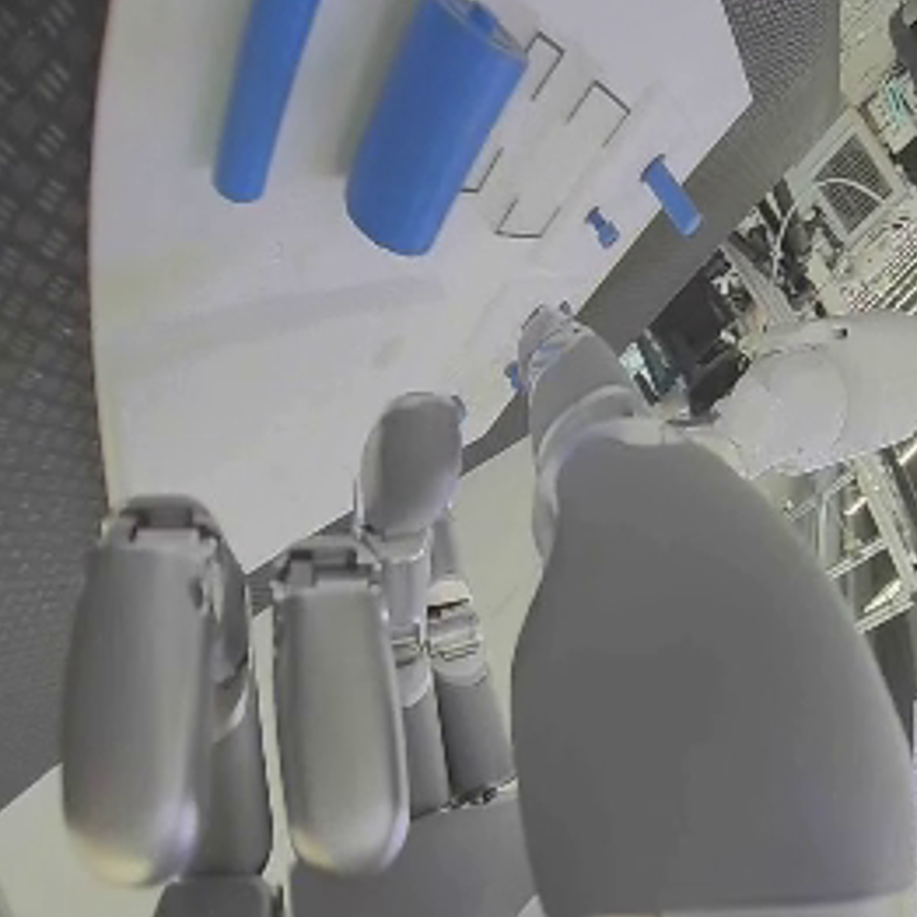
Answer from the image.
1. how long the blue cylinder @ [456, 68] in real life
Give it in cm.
6.3 cm
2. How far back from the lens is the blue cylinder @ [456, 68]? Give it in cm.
9.8 cm
